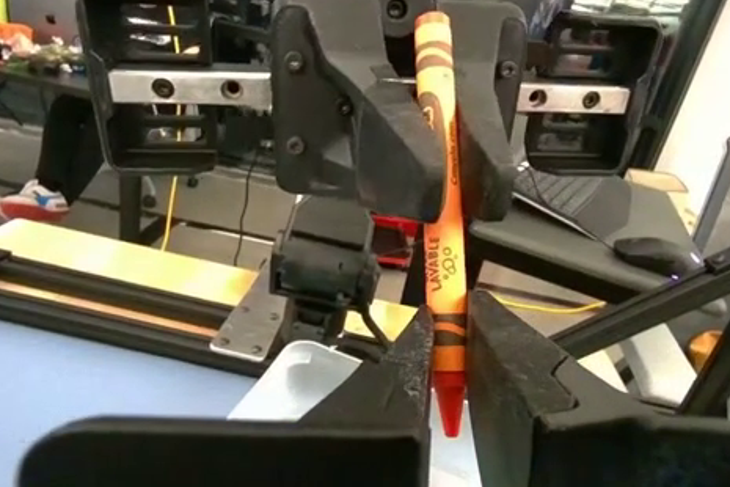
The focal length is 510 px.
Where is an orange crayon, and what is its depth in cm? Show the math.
Position in the image: (434, 41)
Endpoints: (433, 11), (452, 435)
Size in pixels = sqrt((452 - 433)**2 + (435 - 11)**2) = 424 px
True size ~ 9.4 cm
Depth = focal length * true size / size in pixels = 510 * 9.4 / 424 = 11.3 cm
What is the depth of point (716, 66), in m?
2.774
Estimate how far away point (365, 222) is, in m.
0.417
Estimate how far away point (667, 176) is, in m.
2.928
